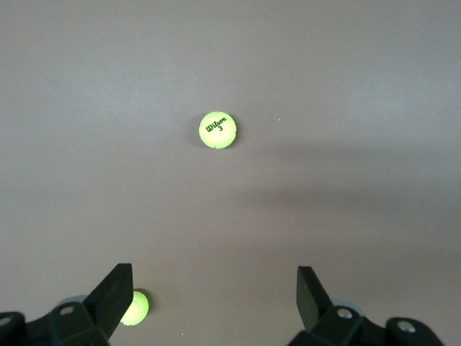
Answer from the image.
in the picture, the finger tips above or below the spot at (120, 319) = above
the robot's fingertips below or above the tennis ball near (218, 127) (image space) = below
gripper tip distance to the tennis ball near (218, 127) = 36cm
